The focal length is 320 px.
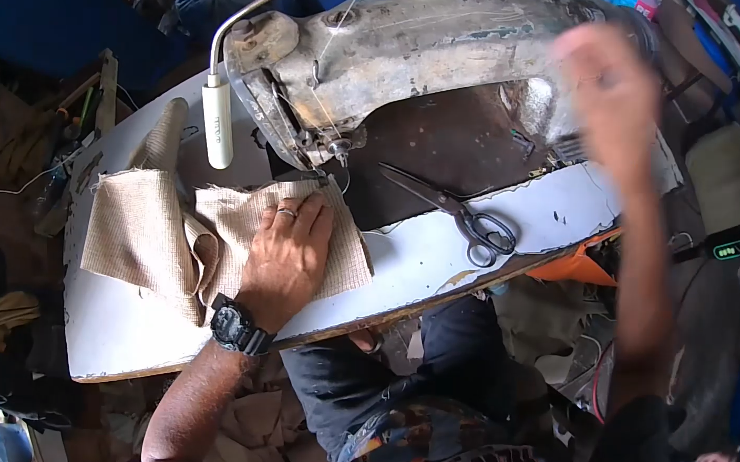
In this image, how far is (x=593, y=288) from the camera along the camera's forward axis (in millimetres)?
1017

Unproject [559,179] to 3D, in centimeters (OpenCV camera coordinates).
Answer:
(26.0, -7.3, 38.2)

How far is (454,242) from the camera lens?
374 millimetres

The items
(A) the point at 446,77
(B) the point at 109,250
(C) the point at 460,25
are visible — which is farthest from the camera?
(B) the point at 109,250

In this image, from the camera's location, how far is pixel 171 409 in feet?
0.866

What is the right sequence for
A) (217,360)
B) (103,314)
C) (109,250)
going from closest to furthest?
(217,360), (109,250), (103,314)

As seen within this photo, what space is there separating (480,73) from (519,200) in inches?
7.58

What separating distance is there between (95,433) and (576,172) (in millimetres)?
2017

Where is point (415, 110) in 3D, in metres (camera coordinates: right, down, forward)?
(0.068, -0.170, 0.435)

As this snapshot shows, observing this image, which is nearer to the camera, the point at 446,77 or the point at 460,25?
the point at 460,25

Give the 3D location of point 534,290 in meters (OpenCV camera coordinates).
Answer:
(0.561, 0.187, 0.981)

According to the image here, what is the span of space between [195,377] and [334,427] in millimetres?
329

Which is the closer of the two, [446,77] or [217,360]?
[446,77]

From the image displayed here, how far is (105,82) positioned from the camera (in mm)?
701

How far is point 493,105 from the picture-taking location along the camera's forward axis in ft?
1.417

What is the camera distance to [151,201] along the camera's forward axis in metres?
0.337

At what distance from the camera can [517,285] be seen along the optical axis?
3.290 feet

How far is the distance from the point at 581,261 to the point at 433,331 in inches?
11.71

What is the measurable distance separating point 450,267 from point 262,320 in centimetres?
21.7

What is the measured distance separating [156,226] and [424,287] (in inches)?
13.08

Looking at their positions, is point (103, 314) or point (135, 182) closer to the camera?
point (135, 182)

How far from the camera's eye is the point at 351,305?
0.364 meters

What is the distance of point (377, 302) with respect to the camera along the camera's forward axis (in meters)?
0.363
